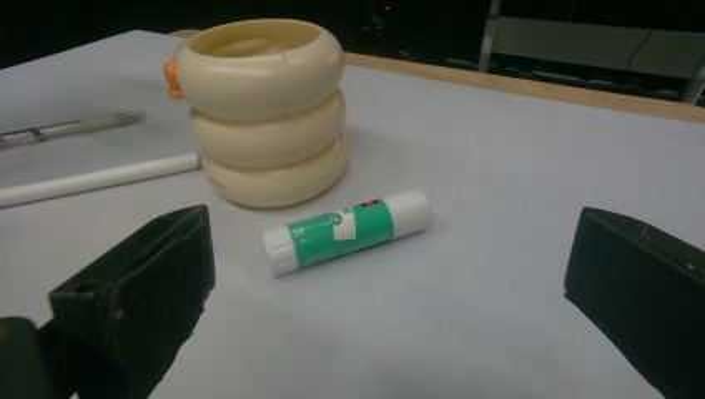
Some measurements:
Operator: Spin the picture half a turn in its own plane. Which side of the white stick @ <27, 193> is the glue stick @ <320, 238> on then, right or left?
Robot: Left
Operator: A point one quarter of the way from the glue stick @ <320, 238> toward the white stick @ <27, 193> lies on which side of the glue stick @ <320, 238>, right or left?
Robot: Left
